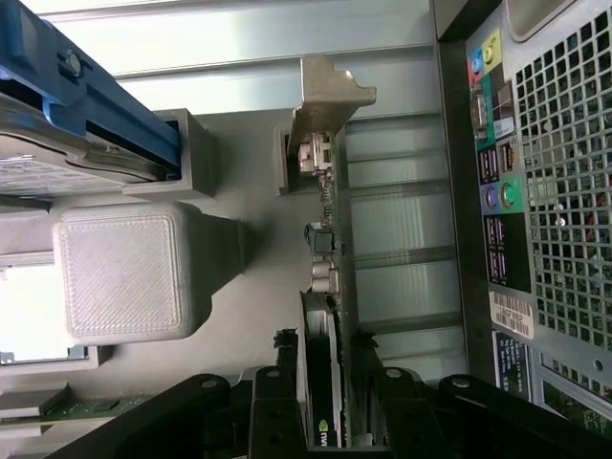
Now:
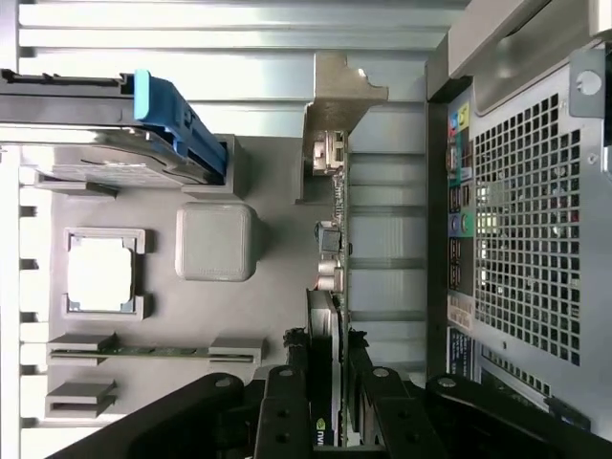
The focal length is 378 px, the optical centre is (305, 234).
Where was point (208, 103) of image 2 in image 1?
[155, 77]
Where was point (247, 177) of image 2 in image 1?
[214, 167]
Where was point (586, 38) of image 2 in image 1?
out of view
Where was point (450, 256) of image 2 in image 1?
[488, 241]
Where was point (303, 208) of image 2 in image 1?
[290, 200]
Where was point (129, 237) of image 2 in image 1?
hidden
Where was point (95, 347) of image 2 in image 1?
[36, 411]
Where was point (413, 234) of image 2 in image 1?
[435, 217]
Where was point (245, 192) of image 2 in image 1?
[213, 187]
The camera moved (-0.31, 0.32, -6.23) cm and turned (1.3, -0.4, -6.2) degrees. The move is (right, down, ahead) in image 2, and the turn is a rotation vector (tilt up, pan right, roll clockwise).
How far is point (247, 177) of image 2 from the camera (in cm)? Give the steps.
Same point in image 1: (214, 167)
Lens distortion: small
Corrected for the turn = (214, 167) rotated by (-1.3, 0.4, 6.2) degrees = (224, 167)
Disparity in x = 224 - 247 = -23 px
Pixels from centre = 224 - 305 = -81 px
Depth = (focal length · move right - pixels from centre · move ahead) / disparity = (378 · (-0.31) - (-81) · (-6.23)) / (-23) = (-117.18 - 504.63) / (-23) = -621.81 / (-23) = 27.0 cm
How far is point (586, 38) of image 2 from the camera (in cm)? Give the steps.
Same point in image 1: out of view, so can't triangulate
Depth ≈ 13.4 cm
